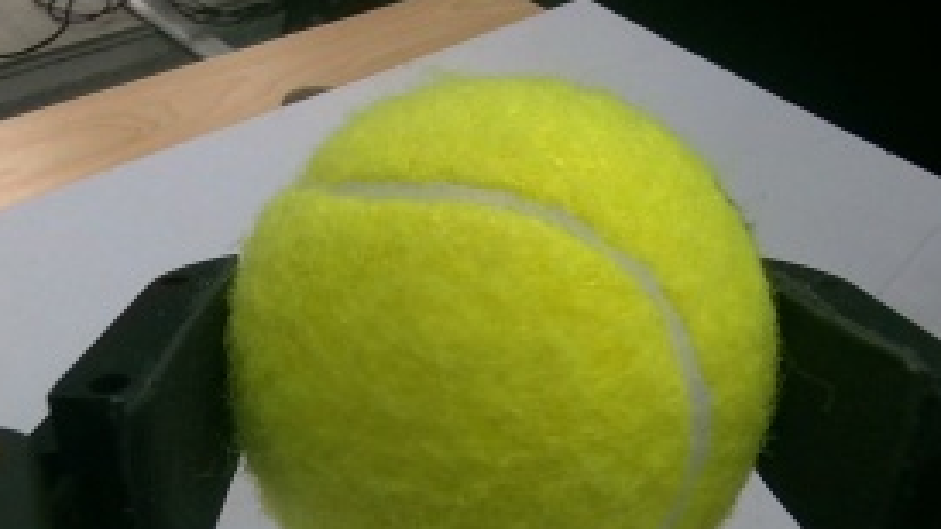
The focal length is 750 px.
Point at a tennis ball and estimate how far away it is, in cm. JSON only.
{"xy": [499, 341], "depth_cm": 7.7}
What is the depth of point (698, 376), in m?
0.081
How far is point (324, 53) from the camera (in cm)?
51.0
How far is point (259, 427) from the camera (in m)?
0.092
